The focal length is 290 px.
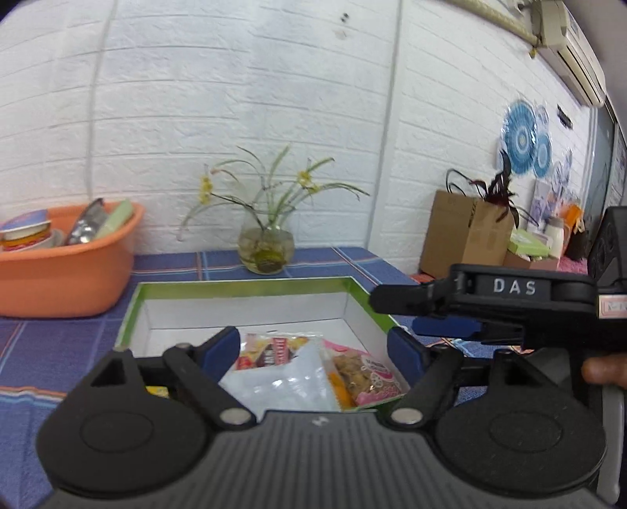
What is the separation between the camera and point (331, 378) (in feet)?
0.801

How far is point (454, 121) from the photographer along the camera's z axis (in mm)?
707

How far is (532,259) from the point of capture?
77.3 centimetres

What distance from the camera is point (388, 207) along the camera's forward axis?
0.726 meters

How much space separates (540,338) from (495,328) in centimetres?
7.4

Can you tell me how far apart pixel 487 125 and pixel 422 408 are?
0.988 meters

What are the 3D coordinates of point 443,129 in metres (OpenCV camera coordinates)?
(0.334, -0.363, 0.702)

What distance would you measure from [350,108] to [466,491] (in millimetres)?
667

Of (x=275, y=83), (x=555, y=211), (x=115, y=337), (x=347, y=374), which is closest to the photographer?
(x=347, y=374)

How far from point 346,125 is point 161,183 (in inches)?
15.98

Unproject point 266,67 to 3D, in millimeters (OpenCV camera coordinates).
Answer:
(-112, -380, 479)

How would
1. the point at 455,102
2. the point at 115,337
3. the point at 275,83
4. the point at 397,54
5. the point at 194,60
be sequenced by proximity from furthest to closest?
1. the point at 455,102
2. the point at 397,54
3. the point at 275,83
4. the point at 194,60
5. the point at 115,337

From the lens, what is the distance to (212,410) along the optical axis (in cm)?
6.0

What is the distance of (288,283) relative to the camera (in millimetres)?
357

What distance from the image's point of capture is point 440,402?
0.066 m

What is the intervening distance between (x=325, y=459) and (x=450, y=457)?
2.5 centimetres

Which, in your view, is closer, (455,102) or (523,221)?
(455,102)

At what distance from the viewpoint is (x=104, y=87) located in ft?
1.174

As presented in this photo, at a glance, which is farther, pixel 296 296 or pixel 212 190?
pixel 212 190

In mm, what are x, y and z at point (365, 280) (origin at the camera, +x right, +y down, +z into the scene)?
(80, 39, 548)

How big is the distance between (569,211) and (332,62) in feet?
5.002

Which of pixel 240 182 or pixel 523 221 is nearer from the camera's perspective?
pixel 240 182

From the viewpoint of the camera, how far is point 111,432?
0.043 meters
